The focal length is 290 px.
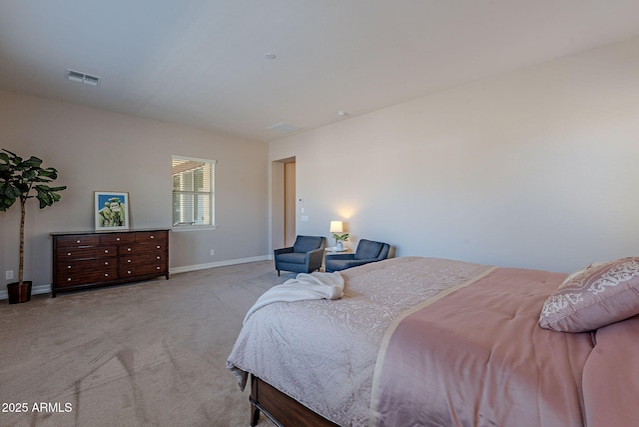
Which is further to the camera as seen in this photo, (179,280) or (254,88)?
(179,280)

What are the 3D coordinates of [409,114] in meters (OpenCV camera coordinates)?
(1.41, -1.54, 4.52)

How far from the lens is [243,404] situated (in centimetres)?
191

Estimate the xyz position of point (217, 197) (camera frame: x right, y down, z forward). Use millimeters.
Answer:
(-2229, -348, 6312)

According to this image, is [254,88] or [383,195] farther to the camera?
[383,195]

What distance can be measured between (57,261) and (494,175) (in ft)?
19.9

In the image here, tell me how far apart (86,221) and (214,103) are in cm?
287

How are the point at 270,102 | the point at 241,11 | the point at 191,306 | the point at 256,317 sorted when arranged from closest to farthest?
1. the point at 256,317
2. the point at 241,11
3. the point at 191,306
4. the point at 270,102

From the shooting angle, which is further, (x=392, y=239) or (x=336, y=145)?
(x=336, y=145)

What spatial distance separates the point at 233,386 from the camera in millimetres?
2098

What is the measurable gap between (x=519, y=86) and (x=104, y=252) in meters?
6.20

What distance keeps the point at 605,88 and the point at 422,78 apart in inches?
72.1

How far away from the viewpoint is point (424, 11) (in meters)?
2.45

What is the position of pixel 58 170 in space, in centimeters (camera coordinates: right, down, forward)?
(-406, -67, 451)

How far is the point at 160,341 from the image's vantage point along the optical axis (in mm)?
2773

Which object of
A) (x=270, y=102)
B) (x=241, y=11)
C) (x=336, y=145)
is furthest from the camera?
(x=336, y=145)

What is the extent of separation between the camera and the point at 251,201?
6914 millimetres

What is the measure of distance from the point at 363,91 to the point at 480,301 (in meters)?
3.32

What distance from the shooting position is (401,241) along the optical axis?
462cm

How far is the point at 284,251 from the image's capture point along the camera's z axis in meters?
5.64

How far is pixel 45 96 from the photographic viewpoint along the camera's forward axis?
4.32 meters

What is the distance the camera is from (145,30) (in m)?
2.71

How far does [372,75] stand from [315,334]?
3.27m
